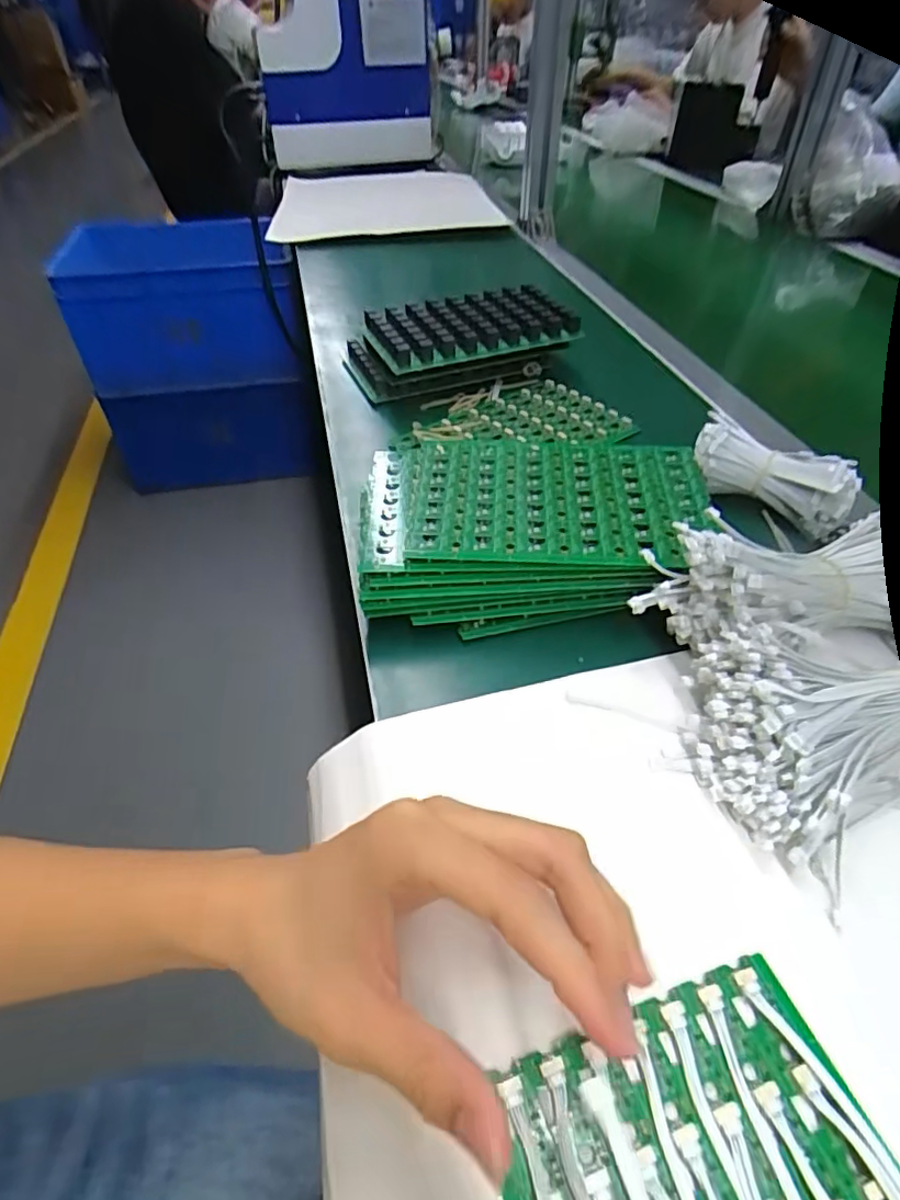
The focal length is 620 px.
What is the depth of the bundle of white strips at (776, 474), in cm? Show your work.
Edge pixels: (693, 448), (854, 507)
True span: about 11.7 cm
Span in pixels = sqrt((854 - 693)^2 + (507 - 448)^2) = 171 px
Depth = focal length * true span / span in pixels = 620 * 11.7 / 171 = 42.4 cm
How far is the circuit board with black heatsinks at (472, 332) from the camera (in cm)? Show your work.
Edge pixels: (370, 346), (572, 313)
True span: about 19.1 cm
Span in pixels = sqrt((572 - 370)^2 + (346 - 313)^2) = 205 px
Depth = focal length * true span / span in pixels = 620 * 19.1 / 205 = 57.8 cm
